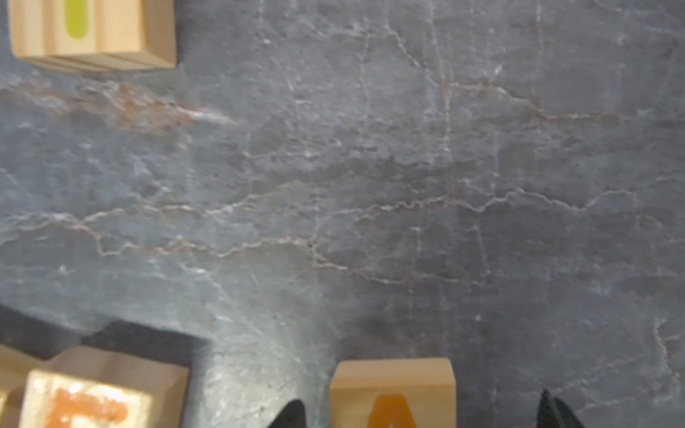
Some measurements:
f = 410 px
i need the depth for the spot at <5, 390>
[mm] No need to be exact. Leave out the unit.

111

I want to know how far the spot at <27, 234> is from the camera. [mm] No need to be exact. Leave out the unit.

122

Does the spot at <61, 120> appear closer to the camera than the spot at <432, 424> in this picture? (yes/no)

no

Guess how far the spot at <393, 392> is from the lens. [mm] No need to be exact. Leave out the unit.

90

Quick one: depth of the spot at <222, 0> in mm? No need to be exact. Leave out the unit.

110

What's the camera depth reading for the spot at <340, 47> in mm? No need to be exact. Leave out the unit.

106

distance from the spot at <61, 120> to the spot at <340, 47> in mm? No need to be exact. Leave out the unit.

73

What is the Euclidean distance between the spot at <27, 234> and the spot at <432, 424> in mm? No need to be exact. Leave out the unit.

111

